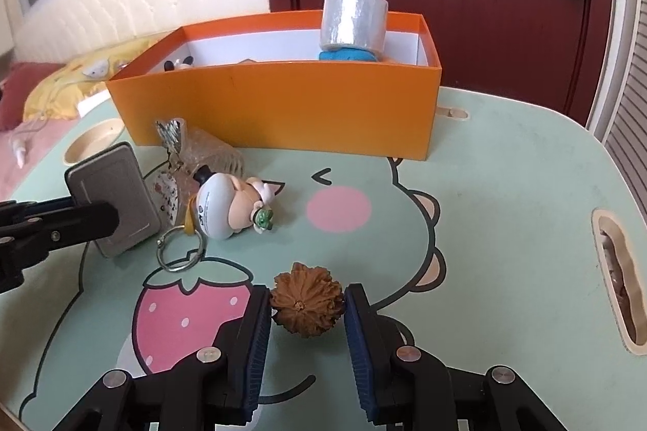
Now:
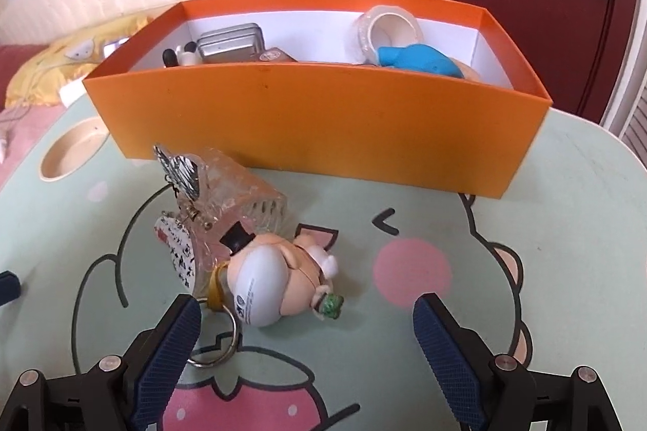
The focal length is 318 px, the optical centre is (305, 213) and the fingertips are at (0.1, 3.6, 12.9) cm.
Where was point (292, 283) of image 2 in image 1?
[236, 200]
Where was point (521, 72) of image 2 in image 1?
[431, 56]
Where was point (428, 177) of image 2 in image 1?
[358, 144]
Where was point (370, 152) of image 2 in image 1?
[312, 127]
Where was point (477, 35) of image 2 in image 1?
[418, 38]
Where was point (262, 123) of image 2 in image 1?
[233, 109]
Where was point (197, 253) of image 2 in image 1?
[180, 193]
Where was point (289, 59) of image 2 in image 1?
[250, 61]
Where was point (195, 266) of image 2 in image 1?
[178, 202]
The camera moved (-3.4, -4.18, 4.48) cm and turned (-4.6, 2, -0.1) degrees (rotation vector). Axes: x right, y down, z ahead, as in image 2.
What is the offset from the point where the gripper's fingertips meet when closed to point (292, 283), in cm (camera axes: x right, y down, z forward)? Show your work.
Match in image 1: (236, 200)
Lens distortion: small
Corrected for the turn = (236, 200) rotated by (4.6, -2, 0.1) degrees = (224, 174)
Shift in y = 174 - 283 = -109 px
Pixels from centre = 174 - 213 = -39 px
Depth = (focal length × move down - pixels from centre × move ahead) / shift = (318 × (-4.18) - (-39) × 4.48) / (-109) = (-1329.24 - (-174.72)) / (-109) = -1154.52 / (-109) = 10.6 cm
Right of the camera = (x - centre x) × depth / focal length = (292 - 305) × 10.6 / 318 = -0.4 cm
Down from the camera = (y - centre y) × depth / focal length = (283 - 213) × 10.6 / 318 = 2.3 cm
Offset = (right, down, depth) - fingertips = (-0.4, 2.3, 10.6) - (0.1, 3.6, 12.9) = (-0.5, -1.3, -2.3) cm
If I closed now, would that point be between the fingertips? no
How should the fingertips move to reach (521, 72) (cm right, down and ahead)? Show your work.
Match in image 1: (431, 56)
Lens distortion: too large to triangulate
Estimated depth ≈ 12.0 cm
Right of the camera ≈ 10.8 cm
Down from the camera ≈ -7.1 cm
Offset = (right, down, depth) - fingertips = (10.8, -7.1, 12.0) - (0.1, 3.6, 12.9) = (10.7, -10.7, -0.9) cm
If I closed now, would that point be between the fingertips? no
